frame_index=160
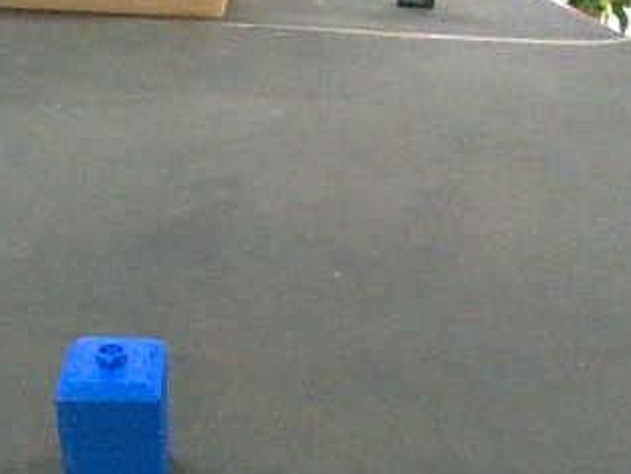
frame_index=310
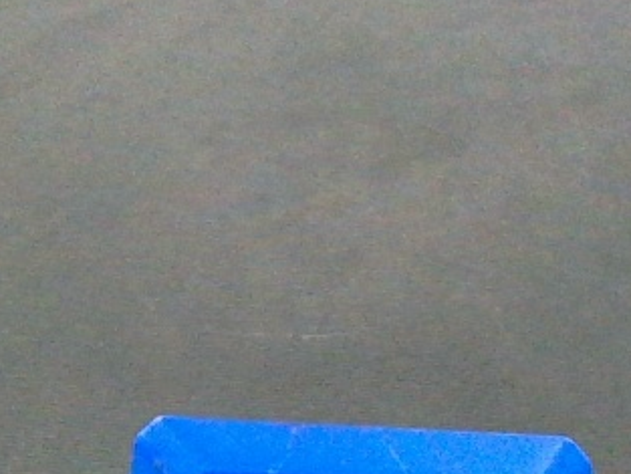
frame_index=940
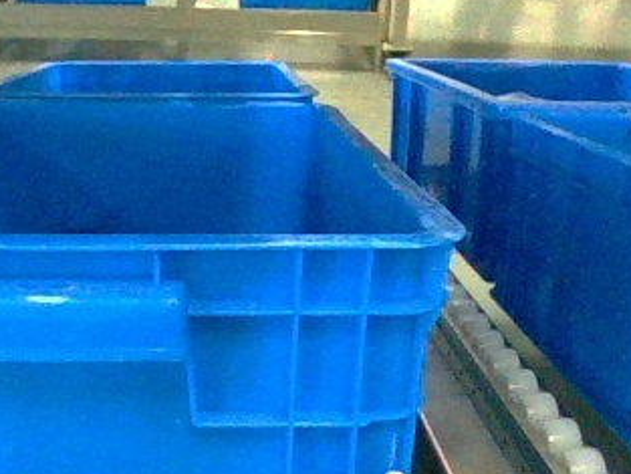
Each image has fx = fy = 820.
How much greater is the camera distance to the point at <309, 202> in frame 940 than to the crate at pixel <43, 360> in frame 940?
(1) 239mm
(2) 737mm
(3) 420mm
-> 3
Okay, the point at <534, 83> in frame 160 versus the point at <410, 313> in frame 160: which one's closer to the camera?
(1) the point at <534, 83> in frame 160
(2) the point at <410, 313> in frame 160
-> 2
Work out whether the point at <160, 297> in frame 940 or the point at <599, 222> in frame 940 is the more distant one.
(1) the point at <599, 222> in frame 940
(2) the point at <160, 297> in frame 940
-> 1
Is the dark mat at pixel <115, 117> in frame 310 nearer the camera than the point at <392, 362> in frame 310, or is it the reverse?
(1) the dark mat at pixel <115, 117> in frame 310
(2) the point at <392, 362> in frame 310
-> 2
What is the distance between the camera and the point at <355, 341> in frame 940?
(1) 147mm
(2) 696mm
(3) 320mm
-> 3
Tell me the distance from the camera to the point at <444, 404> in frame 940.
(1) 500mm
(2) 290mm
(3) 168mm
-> 1
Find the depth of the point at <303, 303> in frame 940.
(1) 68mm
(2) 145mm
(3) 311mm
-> 3
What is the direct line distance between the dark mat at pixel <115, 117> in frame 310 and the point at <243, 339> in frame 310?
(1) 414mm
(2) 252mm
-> 2
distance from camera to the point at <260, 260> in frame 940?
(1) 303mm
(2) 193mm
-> 1
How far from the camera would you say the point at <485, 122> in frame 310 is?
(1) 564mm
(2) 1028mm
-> 1
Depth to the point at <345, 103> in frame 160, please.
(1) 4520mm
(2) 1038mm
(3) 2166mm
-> 2
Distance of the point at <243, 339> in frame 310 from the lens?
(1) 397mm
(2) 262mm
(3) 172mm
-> 1
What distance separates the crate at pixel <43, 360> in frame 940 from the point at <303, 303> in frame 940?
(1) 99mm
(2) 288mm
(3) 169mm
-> 1
